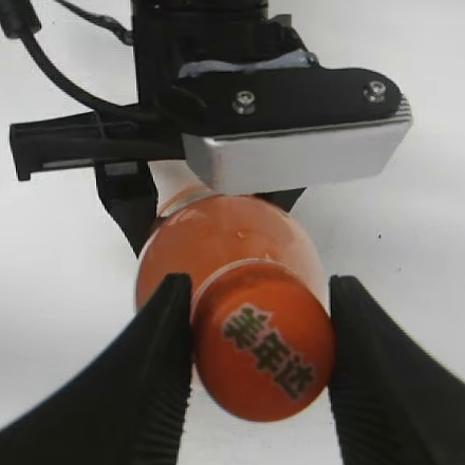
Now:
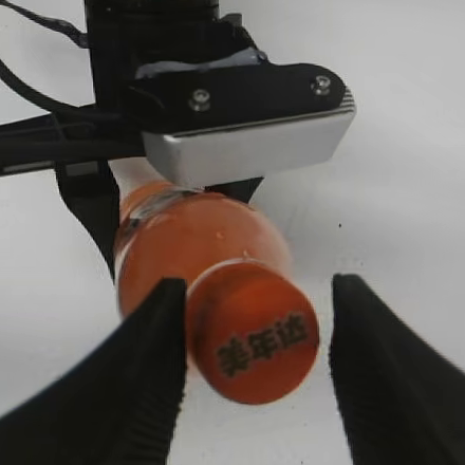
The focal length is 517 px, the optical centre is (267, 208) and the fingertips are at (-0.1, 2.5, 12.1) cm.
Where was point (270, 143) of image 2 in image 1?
[317, 151]
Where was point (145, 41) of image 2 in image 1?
[191, 41]
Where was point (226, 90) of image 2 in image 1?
[272, 93]
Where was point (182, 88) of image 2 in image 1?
[226, 89]
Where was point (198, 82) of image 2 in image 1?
[243, 84]
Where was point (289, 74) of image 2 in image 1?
[340, 78]
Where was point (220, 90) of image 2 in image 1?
[266, 92]
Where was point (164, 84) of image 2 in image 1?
[207, 84]
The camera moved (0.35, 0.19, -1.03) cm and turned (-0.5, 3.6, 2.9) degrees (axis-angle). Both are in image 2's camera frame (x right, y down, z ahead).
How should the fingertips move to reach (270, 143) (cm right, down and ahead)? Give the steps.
In image 1: (317, 151)
Lens distortion: small
Without the rotation = (317, 151) rotated by (0.5, -3.6, -2.9) degrees = (281, 145)
Shift in x = 281 - 270 = 11 px
Pixels from centre = 281 - 267 = 14 px
Depth = (focal length × move right - pixels from centre × move ahead) / shift = (517 × 0.35 - 14 × (-1.03)) / 11 = (180.95 - (-14.42)) / 11 = 195.37 / 11 = 17.8 cm
Right of the camera = (x - centre x) × depth / focal length = (270 - 267) × 17.8 / 517 = 0.1 cm
Down from the camera = (y - centre y) × depth / focal length = (143 - 208) × 17.8 / 517 = -2.2 cm
Offset = (right, down, depth) - fingertips = (0.1, -2.2, 17.8) - (-0.1, 2.5, 12.1) = (0.2, -4.7, 5.7) cm
If I closed now, would that point be between the fingertips? no
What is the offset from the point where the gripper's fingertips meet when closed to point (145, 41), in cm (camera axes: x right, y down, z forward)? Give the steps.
In image 1: (191, 41)
Lens distortion: small
Without the rotation = (191, 41) rotated by (0.5, -3.6, -2.9) degrees = (149, 39)
Shift in x = 149 - 145 = 4 px, too small to triangulate
Depth ≈ 19.6 cm
Right of the camera = (x - centre x) × depth / focal length = (145 - 267) × 19.6 / 517 = -4.6 cm
Down from the camera = (y - centre y) × depth / focal length = (41 - 208) × 19.6 / 517 = -6.3 cm
Offset = (right, down, depth) - fingertips = (-4.6, -6.3, 19.6) - (-0.1, 2.5, 12.1) = (-4.5, -8.8, 7.5) cm
If I closed now, would that point be between the fingertips? no
